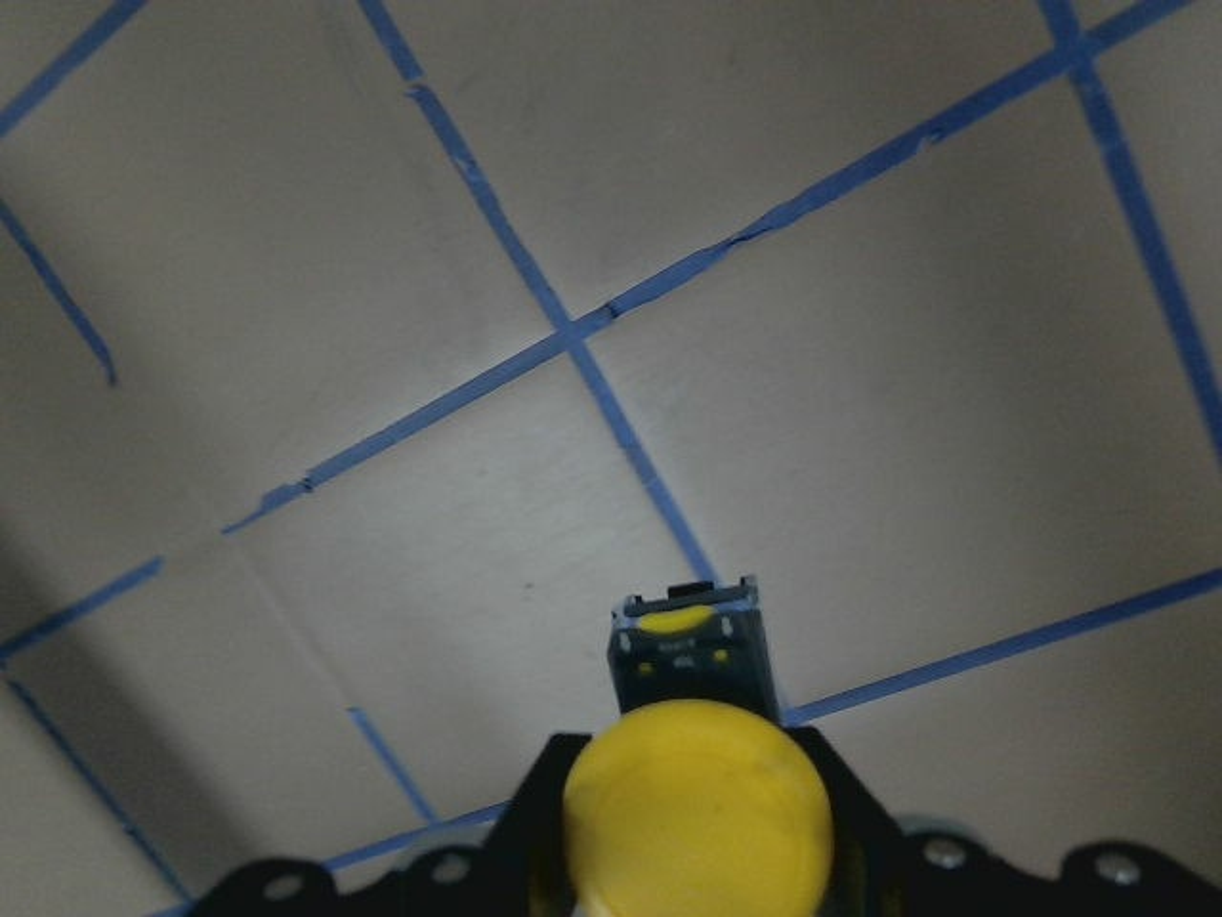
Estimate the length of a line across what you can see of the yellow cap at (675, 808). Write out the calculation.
Physical size ≈ 3.9 cm
Edge pixels: (566, 808), (829, 808)
Size in pixels = 829 - 566 = 263 px
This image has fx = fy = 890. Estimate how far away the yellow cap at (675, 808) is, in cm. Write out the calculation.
Distance from the camera = focal length * physical size / size in pixels = 890 * 3.9 / 263 = 13.2 cm
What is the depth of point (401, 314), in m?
0.45
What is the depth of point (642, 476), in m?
0.46
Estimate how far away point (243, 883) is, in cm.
10.7
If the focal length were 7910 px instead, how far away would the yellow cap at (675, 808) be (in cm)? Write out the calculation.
Distance from the camera = focal length * physical size / size in pixels = 7910 * 3.9 / 263 = 117.3 cm
